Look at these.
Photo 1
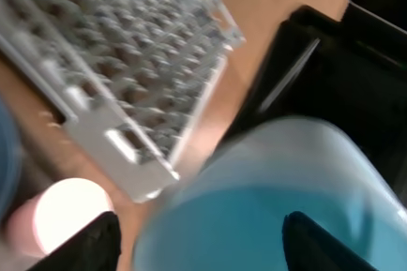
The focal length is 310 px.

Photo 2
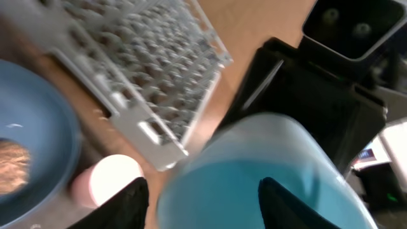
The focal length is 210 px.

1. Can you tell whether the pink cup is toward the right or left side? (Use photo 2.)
left
